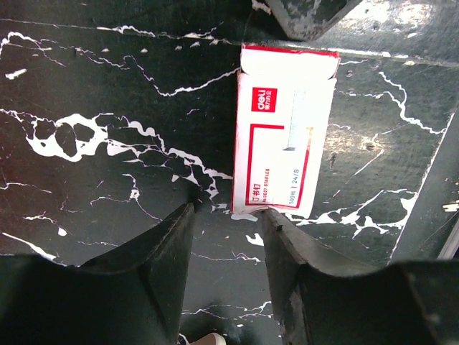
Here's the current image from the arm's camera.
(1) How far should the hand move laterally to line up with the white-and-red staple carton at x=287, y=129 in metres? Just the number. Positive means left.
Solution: -0.026
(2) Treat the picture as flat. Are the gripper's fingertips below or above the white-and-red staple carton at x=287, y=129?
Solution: below
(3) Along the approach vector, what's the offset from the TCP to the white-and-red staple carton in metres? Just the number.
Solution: 0.010
